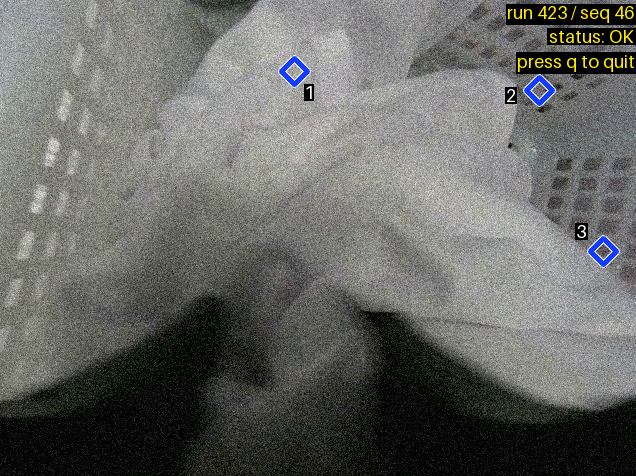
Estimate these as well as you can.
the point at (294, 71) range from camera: 0.162 metres.
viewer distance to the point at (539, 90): 0.226 metres.
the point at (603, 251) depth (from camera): 0.226 metres.
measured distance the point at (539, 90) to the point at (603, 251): 0.083 metres.
